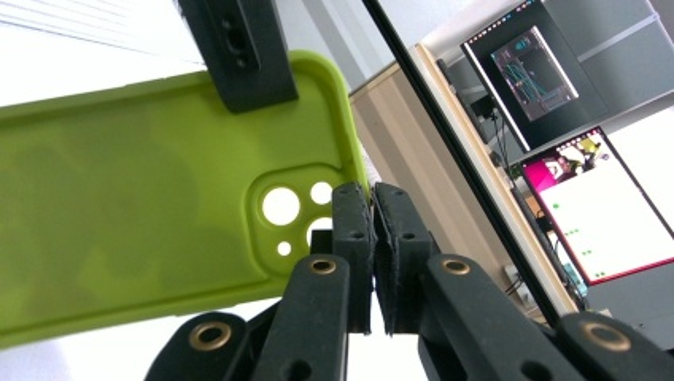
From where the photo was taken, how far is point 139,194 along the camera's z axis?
0.118m

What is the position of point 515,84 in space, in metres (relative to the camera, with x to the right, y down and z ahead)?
(0.826, -0.485, 1.582)

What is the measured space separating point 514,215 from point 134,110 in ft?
4.596

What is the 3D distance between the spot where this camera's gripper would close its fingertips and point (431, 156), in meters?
1.372

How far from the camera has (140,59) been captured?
29.6 cm

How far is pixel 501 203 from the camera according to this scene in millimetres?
1288

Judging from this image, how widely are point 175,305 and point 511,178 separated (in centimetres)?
189.1

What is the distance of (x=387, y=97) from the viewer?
4.792 feet

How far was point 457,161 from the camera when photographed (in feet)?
3.490

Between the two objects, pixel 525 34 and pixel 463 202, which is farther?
pixel 525 34

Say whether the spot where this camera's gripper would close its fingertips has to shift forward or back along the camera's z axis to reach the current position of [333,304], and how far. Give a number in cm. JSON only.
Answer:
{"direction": "back", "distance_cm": 5.7}

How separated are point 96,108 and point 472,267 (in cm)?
12.3

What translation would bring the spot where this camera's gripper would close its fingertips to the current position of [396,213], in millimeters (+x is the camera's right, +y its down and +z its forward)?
(6, -1, -28)

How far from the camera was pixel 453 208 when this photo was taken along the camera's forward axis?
1.418 m

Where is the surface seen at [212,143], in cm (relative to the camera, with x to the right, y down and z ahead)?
(-4.2, -1.6, 11.6)

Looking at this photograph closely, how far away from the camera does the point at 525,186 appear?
5.637 feet

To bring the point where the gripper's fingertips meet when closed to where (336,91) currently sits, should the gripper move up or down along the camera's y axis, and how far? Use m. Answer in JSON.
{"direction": "up", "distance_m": 0.035}

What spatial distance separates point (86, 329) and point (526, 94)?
1807mm

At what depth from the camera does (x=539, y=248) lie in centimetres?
132.2

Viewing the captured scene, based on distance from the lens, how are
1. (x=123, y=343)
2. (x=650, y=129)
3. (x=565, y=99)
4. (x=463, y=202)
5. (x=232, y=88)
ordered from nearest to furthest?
(x=232, y=88) → (x=123, y=343) → (x=463, y=202) → (x=565, y=99) → (x=650, y=129)

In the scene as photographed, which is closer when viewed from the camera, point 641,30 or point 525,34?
point 525,34

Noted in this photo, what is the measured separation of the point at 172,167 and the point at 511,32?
181.4 cm

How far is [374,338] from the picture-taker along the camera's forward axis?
0.379 m

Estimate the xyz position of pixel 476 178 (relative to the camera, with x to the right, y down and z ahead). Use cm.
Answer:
(42.4, -3.5, 104.7)

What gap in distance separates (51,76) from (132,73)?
0.064 meters

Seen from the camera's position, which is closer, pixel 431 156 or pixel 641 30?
pixel 431 156

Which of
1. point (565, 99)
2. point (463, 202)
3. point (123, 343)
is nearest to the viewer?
point (123, 343)
